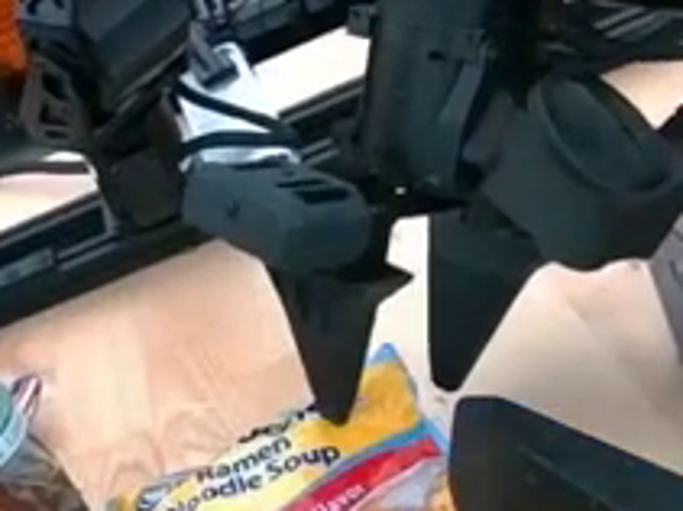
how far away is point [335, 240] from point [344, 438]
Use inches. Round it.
4 inches
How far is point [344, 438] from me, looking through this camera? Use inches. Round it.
15 inches
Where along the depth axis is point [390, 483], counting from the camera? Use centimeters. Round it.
37 centimeters
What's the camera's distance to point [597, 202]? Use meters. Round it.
0.33 meters
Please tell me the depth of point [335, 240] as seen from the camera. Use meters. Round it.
0.32 meters
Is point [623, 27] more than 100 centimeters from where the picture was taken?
nope
